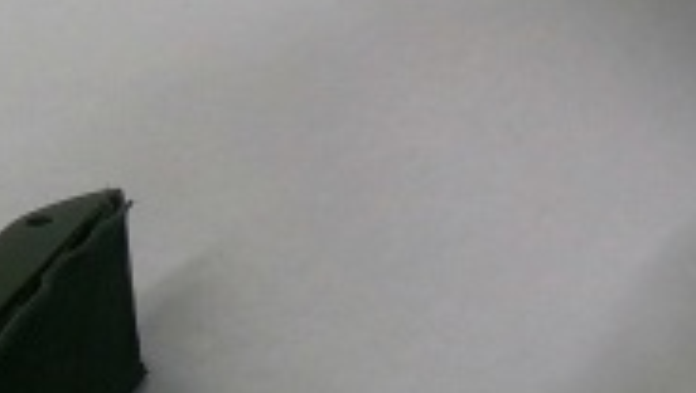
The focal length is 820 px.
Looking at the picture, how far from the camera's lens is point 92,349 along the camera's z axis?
82 mm

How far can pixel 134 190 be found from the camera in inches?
4.63

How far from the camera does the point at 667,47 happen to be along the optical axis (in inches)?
4.87

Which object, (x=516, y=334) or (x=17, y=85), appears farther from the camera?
(x=17, y=85)

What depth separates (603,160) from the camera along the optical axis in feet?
0.379

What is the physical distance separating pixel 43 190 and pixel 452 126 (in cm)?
5.9

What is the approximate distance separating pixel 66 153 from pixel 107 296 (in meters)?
0.043

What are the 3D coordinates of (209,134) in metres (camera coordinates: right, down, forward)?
(-0.020, -0.009, 0.121)

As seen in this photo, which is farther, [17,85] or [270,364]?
[17,85]

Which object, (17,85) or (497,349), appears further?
(17,85)

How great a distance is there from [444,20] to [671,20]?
0.036 meters

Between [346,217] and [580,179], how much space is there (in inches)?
1.31

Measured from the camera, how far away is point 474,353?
10.4 cm

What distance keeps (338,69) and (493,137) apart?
2.6 centimetres

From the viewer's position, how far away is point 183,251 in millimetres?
112

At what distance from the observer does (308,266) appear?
0.111 meters

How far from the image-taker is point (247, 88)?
0.125m

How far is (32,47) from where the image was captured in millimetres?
131

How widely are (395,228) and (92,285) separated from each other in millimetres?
44

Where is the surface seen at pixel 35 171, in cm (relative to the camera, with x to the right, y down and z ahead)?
(-4.5, -0.4, 12.0)

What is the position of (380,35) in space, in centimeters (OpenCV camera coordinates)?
(0.5, -2.5, 12.8)
